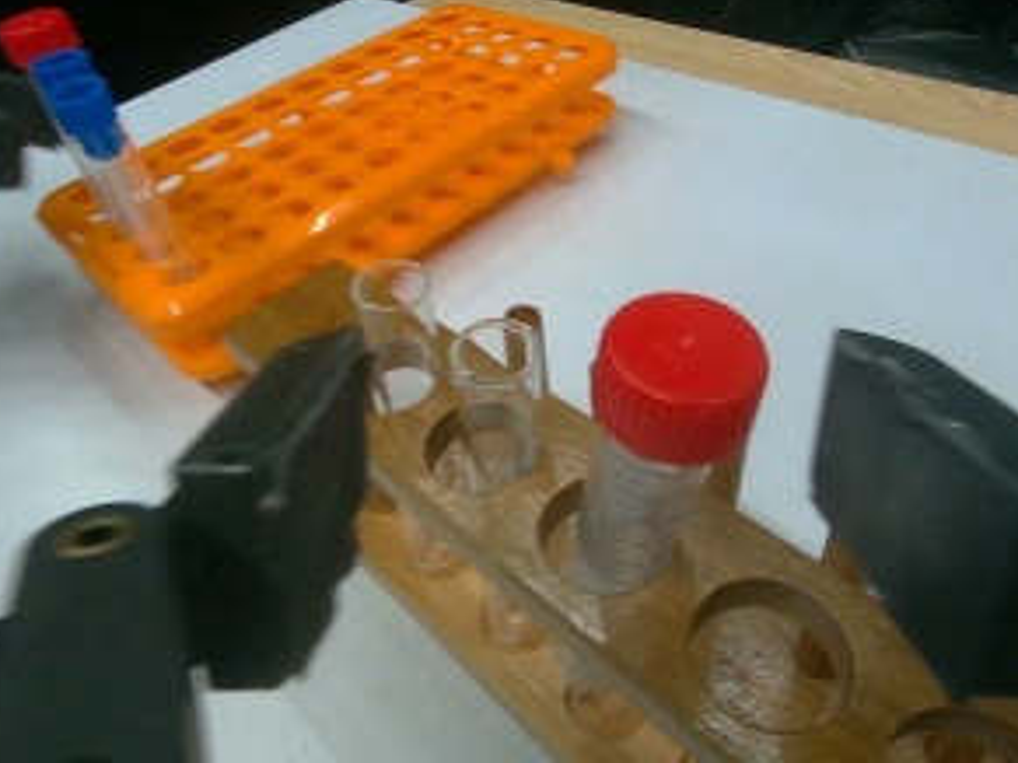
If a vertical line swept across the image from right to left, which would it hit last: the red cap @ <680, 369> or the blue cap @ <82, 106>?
The blue cap
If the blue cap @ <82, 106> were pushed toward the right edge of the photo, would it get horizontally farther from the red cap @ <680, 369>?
No
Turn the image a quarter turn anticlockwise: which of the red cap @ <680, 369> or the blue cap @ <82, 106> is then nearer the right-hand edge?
The red cap
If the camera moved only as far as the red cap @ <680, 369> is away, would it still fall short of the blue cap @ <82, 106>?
Yes
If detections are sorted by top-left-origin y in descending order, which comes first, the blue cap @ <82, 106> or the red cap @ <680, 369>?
The red cap
